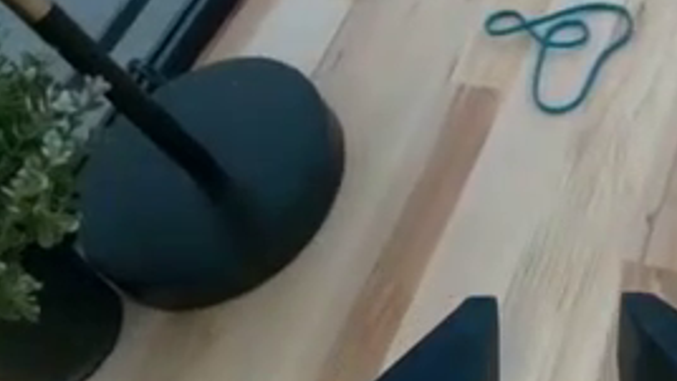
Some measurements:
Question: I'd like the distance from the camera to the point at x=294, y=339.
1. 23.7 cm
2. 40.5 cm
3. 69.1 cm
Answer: 2

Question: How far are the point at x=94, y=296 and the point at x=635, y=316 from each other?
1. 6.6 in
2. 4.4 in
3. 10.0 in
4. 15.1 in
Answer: 4

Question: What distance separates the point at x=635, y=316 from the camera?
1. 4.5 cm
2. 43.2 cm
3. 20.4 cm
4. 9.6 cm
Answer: 4

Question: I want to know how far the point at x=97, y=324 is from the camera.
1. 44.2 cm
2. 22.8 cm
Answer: 1

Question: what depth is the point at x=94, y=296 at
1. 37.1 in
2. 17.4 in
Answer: 2

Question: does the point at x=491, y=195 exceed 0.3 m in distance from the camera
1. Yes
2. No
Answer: 1

